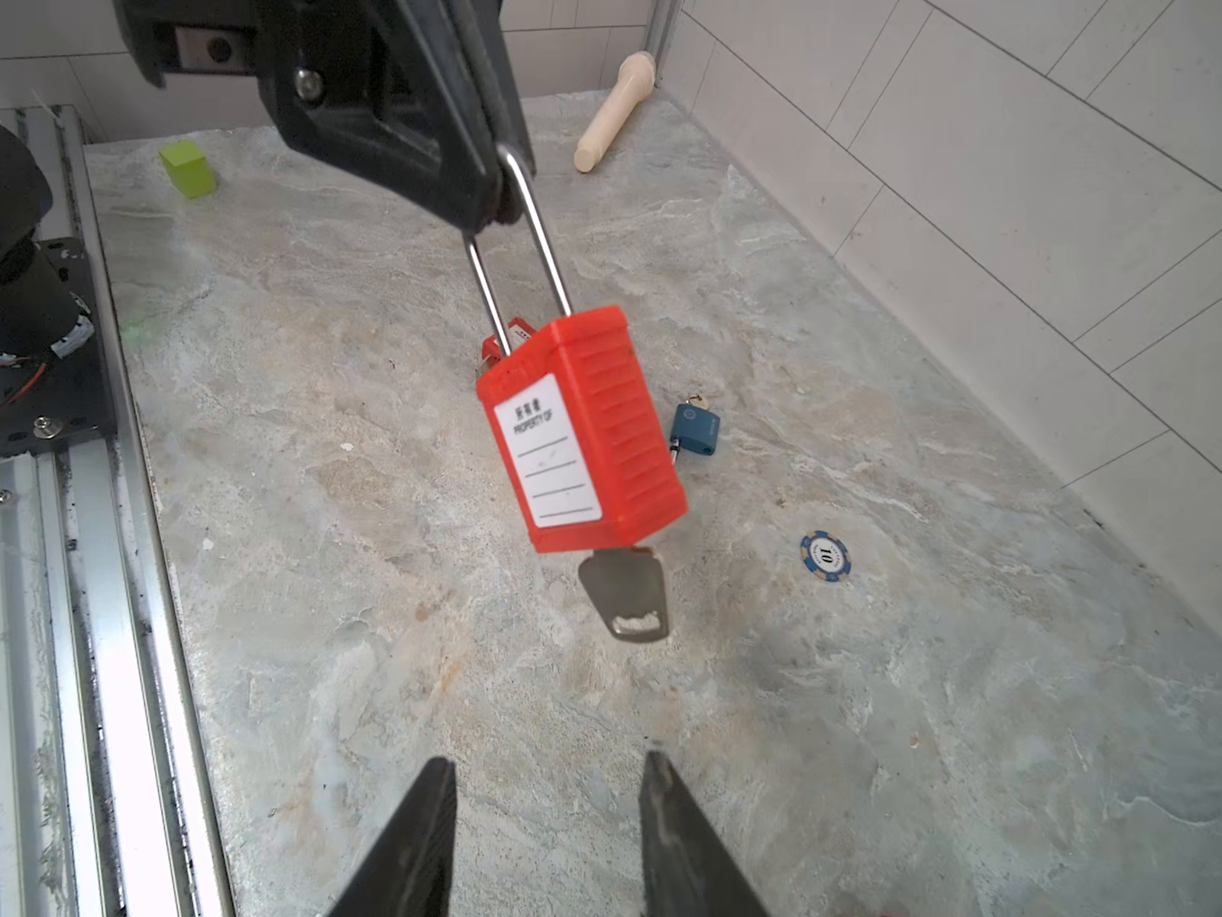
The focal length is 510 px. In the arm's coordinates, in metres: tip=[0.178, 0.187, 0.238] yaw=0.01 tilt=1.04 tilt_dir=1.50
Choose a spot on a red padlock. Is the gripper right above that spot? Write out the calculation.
Red padlock: pixel (590, 429)
Spot straight below the gripper: (468, 826)
Gap right in the picture ≈ 0.008 m
Gap up in the picture ≈ 0.056 m
Picture right, in the arm's axes = (cos(yaw), sin(yaw)) = (cos(0.01), sin(0.01)) = (1.000, 0.010)
Picture up, in the arm's axes = (-sin(yaw), cos(yaw)) = (-0.010, 1.000)
Move = gap right · picture right + gap up · picture up = 0.008 · (1.000, 0.010) + 0.056 · (-0.010, 1.000) = (0.007, 0.056) m
Goal = tip + move = (0.178, 0.187) + (0.007, 0.056) = (0.185, 0.243) m
Distance to move = √(0.007² + 0.056²) = 0.056 m
Lined up (within 0.02 m)? 0.056 ≥ 0.02, so no
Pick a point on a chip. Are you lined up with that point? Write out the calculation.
Chip: pixel (825, 556)
Spot straight below the gripper: (468, 826)
Gap right in the picture ≈ 0.269 m
Gap up in the picture ≈ 0.168 m
Picture right, in the arm's axes = (cos(yaw), sin(yaw)) = (cos(0.01), sin(0.01)) = (1.000, 0.010)
Picture up, in the arm's axes = (-sin(yaw), cos(yaw)) = (-0.010, 1.000)
Move = gap right · picture right + gap up · picture up = 0.269 · (1.000, 0.010) + 0.168 · (-0.010, 1.000) = (0.267, 0.171) m
Goal = tip + move = (0.178, 0.187) + (0.267, 0.171) = (0.445, 0.358) m
Distance to move = √(0.267² + 0.171²) = 0.317 m
Lined up (within 0.02 m)? 0.317 ≥ 0.02, so no
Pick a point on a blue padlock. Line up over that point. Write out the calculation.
Blue padlock: pixel (696, 429)
Spot straight below the gripper: (468, 826)
Gap right in the picture ≈ 0.171 m
Gap up in the picture ≈ 0.264 m
Picture right, in the arm's axes = (cos(yaw), sin(yaw)) = (cos(0.01), sin(0.01)) = (1.000, 0.010)
Picture up, in the arm's axes = (-sin(yaw), cos(yaw)) = (-0.010, 1.000)
Move = gap right · picture right + gap up · picture up = 0.171 · (1.000, 0.010) + 0.264 · (-0.010, 1.000) = (0.168, 0.266) m
Goal = tip + move = (0.178, 0.187) + (0.168, 0.266) = (0.346, 0.453) m
Distance to move = √(0.168² + 0.266²) = 0.315 m
Lined up before the move (within 0.02 m)? 0.315 ≥ 0.02, so no
